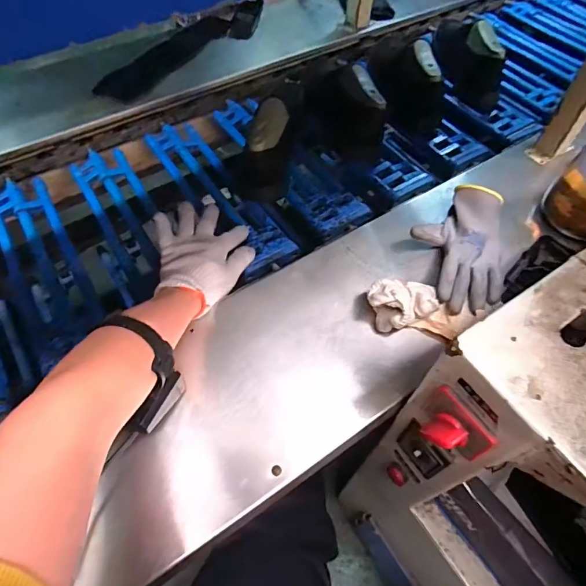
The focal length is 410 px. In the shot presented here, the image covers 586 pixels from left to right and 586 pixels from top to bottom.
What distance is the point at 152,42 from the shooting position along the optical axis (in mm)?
850

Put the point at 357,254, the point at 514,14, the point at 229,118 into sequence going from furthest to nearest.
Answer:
the point at 514,14
the point at 229,118
the point at 357,254

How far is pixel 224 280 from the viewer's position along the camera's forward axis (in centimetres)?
54.6

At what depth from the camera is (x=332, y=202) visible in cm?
67.0

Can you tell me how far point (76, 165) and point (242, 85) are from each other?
1.214 feet

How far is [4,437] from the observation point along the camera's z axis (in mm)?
245

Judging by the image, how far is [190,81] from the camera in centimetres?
83.8

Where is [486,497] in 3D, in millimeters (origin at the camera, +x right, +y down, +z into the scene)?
(252, 266, 539)

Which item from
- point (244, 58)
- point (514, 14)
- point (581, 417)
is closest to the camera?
point (581, 417)

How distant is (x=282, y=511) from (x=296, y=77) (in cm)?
80.0

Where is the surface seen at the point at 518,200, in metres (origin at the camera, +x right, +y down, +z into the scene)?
(0.372, -0.153, 0.682)

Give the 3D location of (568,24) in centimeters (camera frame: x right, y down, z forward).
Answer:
(73.4, -71.4, 110.0)

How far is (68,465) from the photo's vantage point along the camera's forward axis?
9.72 inches

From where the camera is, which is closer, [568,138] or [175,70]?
[568,138]

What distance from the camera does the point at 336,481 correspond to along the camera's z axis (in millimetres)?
1036

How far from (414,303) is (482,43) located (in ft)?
2.024

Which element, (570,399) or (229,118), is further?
(229,118)

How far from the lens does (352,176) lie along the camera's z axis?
2.332ft

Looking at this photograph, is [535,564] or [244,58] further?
[244,58]

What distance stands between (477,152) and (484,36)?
0.243 meters

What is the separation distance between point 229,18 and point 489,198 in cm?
69.4

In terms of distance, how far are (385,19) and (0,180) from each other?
0.889 metres

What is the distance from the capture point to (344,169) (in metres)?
0.719
